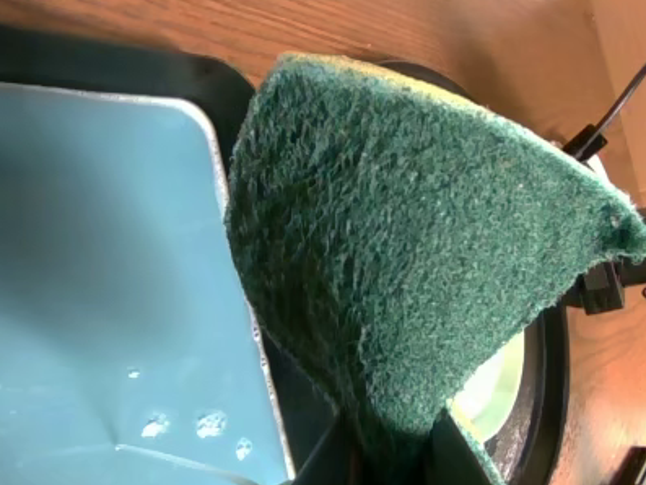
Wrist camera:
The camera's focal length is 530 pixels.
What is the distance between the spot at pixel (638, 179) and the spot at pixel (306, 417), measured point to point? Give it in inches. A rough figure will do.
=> 35 in
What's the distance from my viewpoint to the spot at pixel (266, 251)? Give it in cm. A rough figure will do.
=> 9 cm
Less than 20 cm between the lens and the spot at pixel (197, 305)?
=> no
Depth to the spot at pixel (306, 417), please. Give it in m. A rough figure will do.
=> 0.27 m
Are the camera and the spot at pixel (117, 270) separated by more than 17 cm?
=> yes
